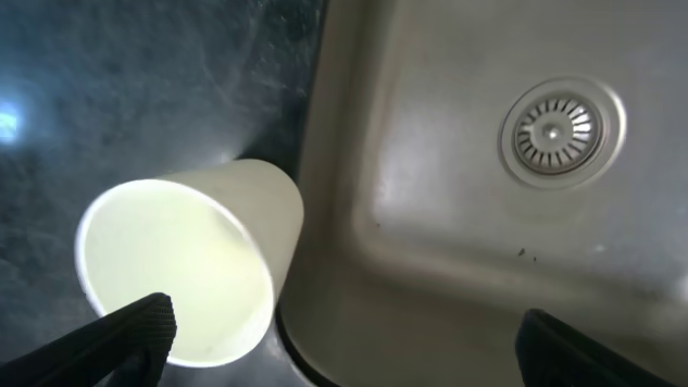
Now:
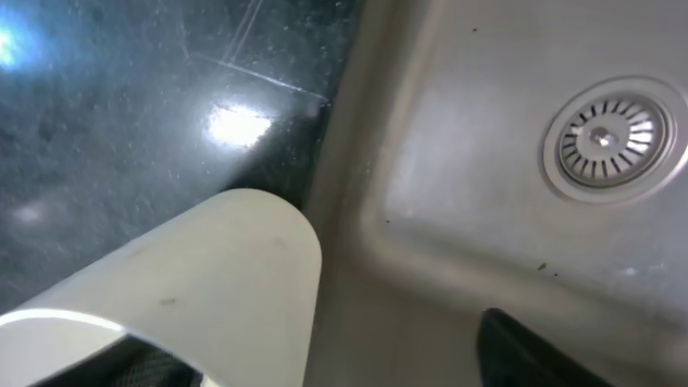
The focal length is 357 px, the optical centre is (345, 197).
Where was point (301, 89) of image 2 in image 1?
[285, 86]
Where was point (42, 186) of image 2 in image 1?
[100, 184]
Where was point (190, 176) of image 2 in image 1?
[211, 161]
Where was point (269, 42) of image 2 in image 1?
[261, 56]
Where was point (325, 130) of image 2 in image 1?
[304, 114]
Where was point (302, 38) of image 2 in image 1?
[283, 52]
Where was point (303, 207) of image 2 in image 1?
[294, 173]
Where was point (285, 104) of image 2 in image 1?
[275, 99]
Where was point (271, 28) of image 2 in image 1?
[262, 48]
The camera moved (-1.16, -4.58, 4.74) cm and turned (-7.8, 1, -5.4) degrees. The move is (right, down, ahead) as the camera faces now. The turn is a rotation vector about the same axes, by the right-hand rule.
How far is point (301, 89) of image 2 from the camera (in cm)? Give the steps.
Match in image 1: (285, 86)
Lens distortion: small
With the camera's turn undone = (285, 86) rotated by (7.8, -1, 5.4) degrees = (289, 24)
Shift in y = 24 − 89 = -65 px
Pixels from centre = 24 − 197 = -173 px
Depth = (focal length × move down − pixels from centre × move ahead) / shift = (357 × (-4.58) − (-173) × 4.74) / (-65) = (-1635.06 − (-820.02)) / (-65) = -815.04 / (-65) = 12.5 cm
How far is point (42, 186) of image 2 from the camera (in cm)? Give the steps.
Match in image 1: (100, 184)
Lens distortion: small
With the camera's turn undone = (100, 184) rotated by (7.8, -1, 5.4) degrees = (91, 110)
Shift in y = 110 − 186 = -76 px
Pixels from centre = 110 − 197 = -87 px
Depth = (focal length × move down − pixels from centre × move ahead) / shift = (357 × (-4.58) − (-87) × 4.74) / (-76) = (-1635.06 − (-412.38)) / (-76) = -1222.68 / (-76) = 16.1 cm
